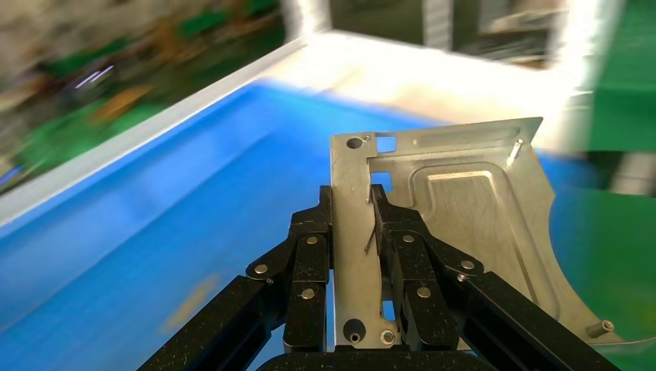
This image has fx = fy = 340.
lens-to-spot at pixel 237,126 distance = 50.3 centimetres
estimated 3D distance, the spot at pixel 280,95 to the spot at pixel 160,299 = 31.4 centimetres
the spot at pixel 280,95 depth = 50.0 centimetres
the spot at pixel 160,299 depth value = 34.2 centimetres
